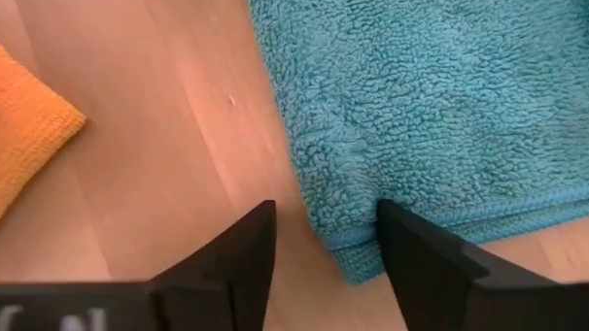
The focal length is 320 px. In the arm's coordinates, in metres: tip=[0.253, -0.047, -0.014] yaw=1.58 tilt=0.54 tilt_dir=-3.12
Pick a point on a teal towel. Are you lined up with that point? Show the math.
Teal towel: pixel (441, 85)
Spot straight below the gripper: (328, 219)
Gap right in the image ≈ 0.039 m
Gap up in the image ≈ 0.045 m
Image right, in the arm's axes = (cos(yaw), sin(yaw)) = (cos(1.58), sin(1.58)) = (-0.009, 1.000)
Image up, in the arm's axes = (-sin(yaw), cos(yaw)) = (-1.000, -0.009)
Move = gap right × image right + gap up × image up = 0.039 × (-0.009, 1.000) + 0.045 × (-1.000, -0.009) = (-0.045, 0.039) m
Target = tip + move = (0.253, -0.047) + (-0.045, 0.039) = (0.208, -0.008) m
Length of the move = √((-0.045)² + 0.039²) = 0.060 m
Lined up (within 0.02 m)? 0.060 ≥ 0.02, so no
